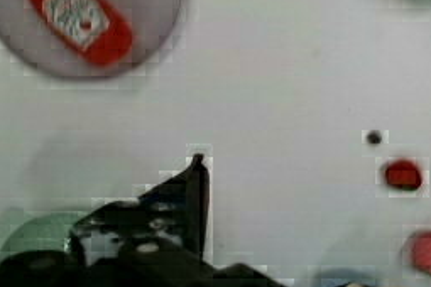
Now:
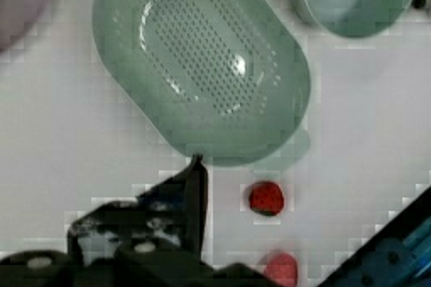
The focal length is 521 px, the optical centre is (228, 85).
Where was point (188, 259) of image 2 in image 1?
on the gripper
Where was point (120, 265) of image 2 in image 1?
on the gripper
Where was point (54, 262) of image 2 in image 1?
on the gripper
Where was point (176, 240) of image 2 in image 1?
on the gripper
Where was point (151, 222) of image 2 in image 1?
on the gripper
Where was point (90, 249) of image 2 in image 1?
on the gripper
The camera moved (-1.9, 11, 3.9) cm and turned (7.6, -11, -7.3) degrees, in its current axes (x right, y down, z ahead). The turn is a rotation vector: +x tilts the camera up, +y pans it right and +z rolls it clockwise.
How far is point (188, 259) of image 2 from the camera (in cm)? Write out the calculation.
Match in image 1: it moves with the camera, so can't triangulate
Depth ≈ 10.0 cm
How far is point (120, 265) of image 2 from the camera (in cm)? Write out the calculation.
Match in image 1: it moves with the camera, so can't triangulate
Depth ≈ 10.2 cm
